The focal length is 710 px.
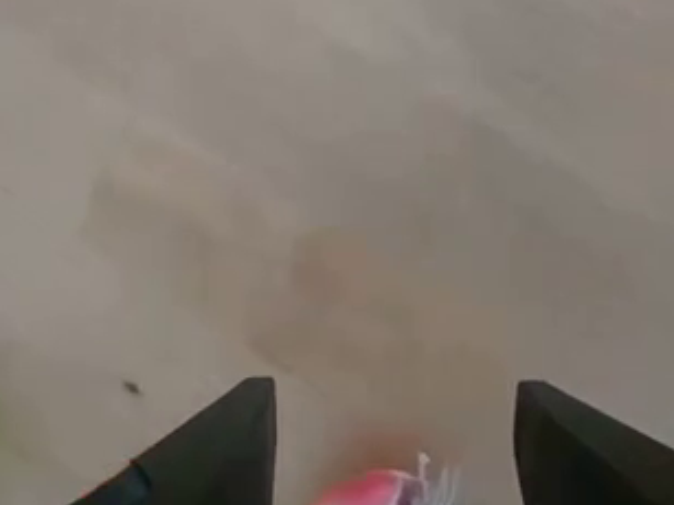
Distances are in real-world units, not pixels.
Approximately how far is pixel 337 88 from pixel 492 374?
9.8cm

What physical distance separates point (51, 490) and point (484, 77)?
0.204 m

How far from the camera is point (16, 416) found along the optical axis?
9.86 inches

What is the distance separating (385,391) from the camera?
0.726 feet

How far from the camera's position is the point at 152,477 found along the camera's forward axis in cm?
7.0

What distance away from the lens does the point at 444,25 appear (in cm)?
20.7

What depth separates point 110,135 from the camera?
0.761ft

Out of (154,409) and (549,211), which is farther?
(154,409)

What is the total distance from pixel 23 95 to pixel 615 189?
0.624 feet

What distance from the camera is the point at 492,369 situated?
0.213 meters

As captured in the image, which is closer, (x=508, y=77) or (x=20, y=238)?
(x=508, y=77)

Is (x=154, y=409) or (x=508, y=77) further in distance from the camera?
(x=154, y=409)

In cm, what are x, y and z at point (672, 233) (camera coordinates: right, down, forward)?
(9.4, -0.5, 19.9)

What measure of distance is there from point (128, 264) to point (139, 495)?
0.178 m

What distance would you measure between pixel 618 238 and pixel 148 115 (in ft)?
0.487

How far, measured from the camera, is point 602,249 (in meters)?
0.204

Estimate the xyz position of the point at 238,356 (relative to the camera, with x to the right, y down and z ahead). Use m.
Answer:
(-0.032, 0.034, 0.230)

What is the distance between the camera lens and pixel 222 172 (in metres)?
0.225

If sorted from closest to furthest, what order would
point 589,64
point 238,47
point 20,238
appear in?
point 589,64 < point 238,47 < point 20,238

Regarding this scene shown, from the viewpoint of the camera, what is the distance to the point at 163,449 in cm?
7.7

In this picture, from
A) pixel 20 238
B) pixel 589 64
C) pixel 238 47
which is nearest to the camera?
pixel 589 64

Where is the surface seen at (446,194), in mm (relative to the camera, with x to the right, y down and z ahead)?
(32, -17, 211)

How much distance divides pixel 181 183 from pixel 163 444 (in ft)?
0.522
